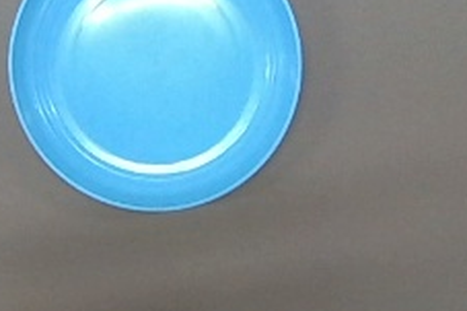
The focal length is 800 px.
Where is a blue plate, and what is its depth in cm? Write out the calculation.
Position in the image: (155, 36)
Edge pixels: (11, 64), (301, 64)
Size in pixels = 301 − 11 = 290 px
Actual size ≈ 19.6 cm
Distance from the camera = focal length × actual size / size in pixels = 800 × 19.6 / 290 = 54.1 cm
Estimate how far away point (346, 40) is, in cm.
56.0
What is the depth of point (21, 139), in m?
0.569
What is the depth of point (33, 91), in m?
0.547
